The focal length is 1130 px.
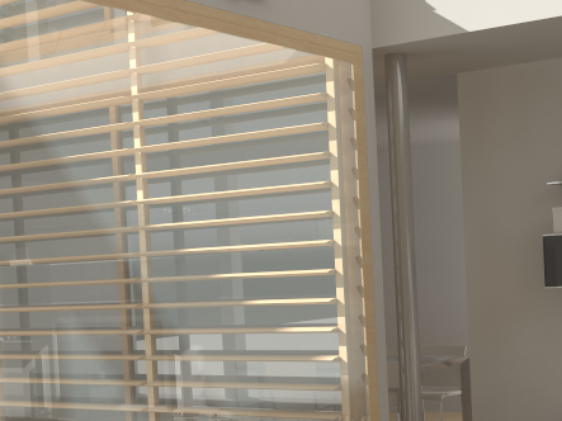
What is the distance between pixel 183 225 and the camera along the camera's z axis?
4.79m

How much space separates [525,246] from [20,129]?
3625 millimetres

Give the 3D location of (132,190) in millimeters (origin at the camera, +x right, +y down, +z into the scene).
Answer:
(-593, -76, 4555)

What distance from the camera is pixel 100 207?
4406 mm

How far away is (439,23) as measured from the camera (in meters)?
5.91

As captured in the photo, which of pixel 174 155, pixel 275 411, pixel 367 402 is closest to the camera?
pixel 174 155

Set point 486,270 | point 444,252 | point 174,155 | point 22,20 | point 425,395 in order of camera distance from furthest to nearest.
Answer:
1. point 444,252
2. point 425,395
3. point 486,270
4. point 174,155
5. point 22,20

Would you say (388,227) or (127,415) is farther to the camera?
(388,227)

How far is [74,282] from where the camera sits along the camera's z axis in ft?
14.0

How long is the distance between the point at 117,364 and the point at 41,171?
32.0 inches

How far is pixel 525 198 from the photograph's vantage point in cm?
678

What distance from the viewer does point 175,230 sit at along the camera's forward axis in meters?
4.75

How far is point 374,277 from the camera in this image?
19.7 ft

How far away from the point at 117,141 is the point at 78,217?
38 centimetres

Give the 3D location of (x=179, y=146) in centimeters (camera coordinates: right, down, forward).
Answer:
(-43, -27, 481)

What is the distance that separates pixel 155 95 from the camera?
4711 millimetres

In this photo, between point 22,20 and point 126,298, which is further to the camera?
point 126,298

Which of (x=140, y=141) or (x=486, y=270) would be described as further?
(x=486, y=270)

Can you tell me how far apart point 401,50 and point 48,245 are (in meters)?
2.74

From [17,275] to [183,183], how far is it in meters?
0.99

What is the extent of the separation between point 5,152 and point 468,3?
2.75 m

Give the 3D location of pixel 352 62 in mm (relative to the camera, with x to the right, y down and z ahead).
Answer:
(375, -772, 5978)

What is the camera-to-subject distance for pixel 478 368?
22.8ft
